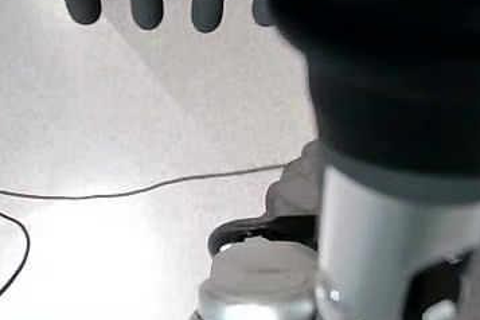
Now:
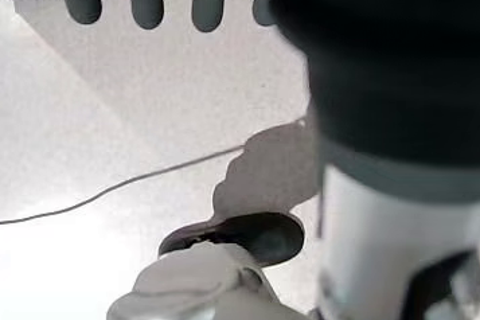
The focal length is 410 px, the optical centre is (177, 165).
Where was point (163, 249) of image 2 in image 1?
[215, 240]
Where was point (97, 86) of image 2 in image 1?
[162, 77]
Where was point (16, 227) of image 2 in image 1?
[77, 205]
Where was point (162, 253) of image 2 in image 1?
[217, 245]
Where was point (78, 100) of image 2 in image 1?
[143, 88]
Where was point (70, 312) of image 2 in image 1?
[119, 288]
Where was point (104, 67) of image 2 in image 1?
[170, 59]
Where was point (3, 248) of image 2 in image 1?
[62, 221]
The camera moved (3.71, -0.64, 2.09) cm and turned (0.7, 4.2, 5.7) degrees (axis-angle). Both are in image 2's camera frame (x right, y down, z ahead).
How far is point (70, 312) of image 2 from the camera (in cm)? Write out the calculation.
Same point in image 1: (119, 288)
Lens distortion: small
Without the rotation = (119, 288) rotated by (-0.7, -4.2, -5.7) degrees = (101, 302)
Parallax in x = 101 - 70 = 31 px
Pixels from centre = 101 - 177 = -76 px
Depth = (focal length · move right - pixels from centre · move ahead) / parallax = (410 · 3.71 - (-76) · 2.09) / 31 = (1521.1 - (-158.84)) / 31 = 1679.94 / 31 = 54.2 cm
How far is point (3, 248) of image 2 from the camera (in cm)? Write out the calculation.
Same point in image 1: (62, 221)
Lens distortion: small
Without the rotation = (62, 221) rotated by (-0.7, -4.2, -5.7) degrees = (35, 240)
Parallax in x = 35 - 3 = 32 px
Pixels from centre = 35 - 177 = -142 px
Depth = (focal length · move right - pixels from centre · move ahead) / parallax = (410 · 3.71 - (-142) · 2.09) / 32 = (1521.1 - (-296.78)) / 32 = 1817.88 / 32 = 56.8 cm
